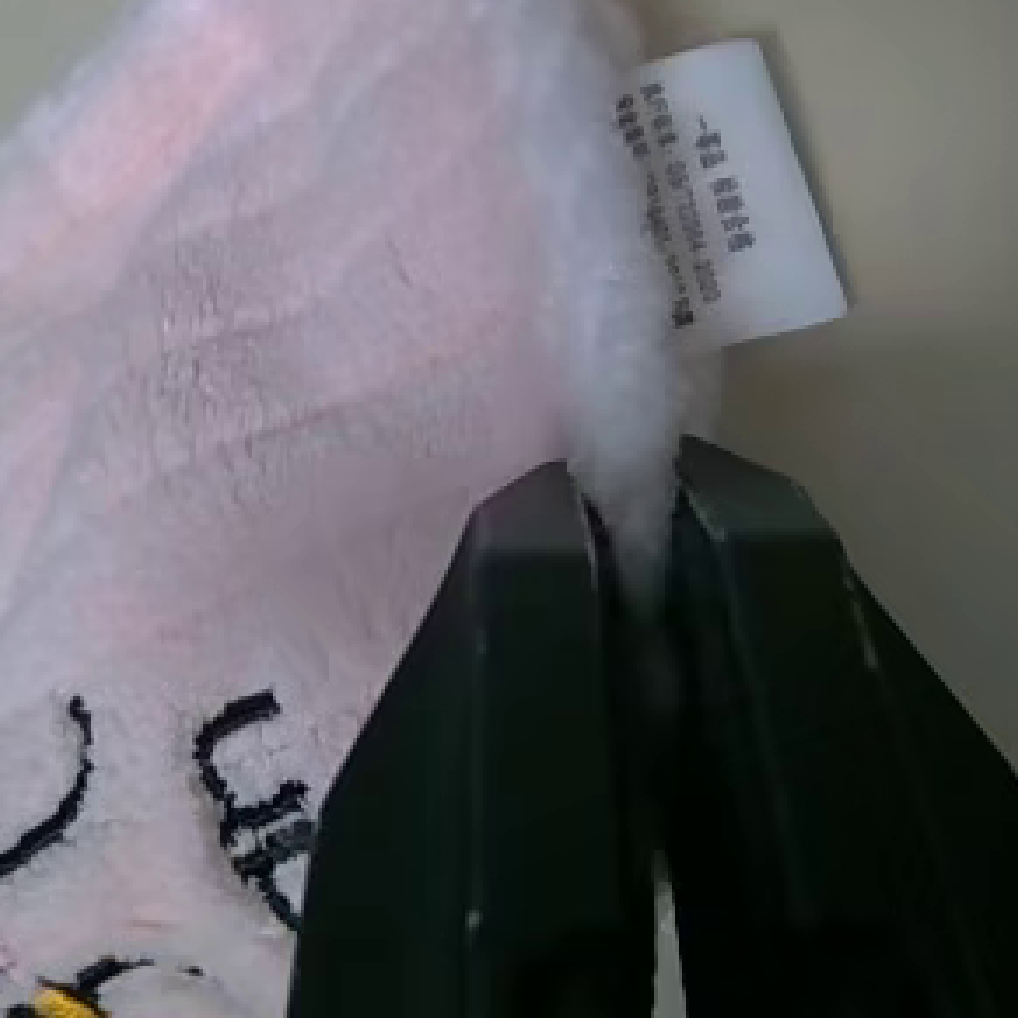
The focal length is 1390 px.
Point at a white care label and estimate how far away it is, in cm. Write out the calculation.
Location: (729, 232)
Endpoints: (688, 49), (770, 338)
Size in pixels = √((770 - 688)² + (338 - 49)²) = 300 px
Physical size ≈ 2.4 cm
Distance from the camera = focal length · physical size / size in pixels = 1390 · 2.4 / 300 = 11.1 cm
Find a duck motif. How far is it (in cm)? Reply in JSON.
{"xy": [134, 876], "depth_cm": 12.1}
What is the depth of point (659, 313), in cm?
9.3
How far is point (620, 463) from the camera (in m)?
0.086
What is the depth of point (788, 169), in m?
0.107
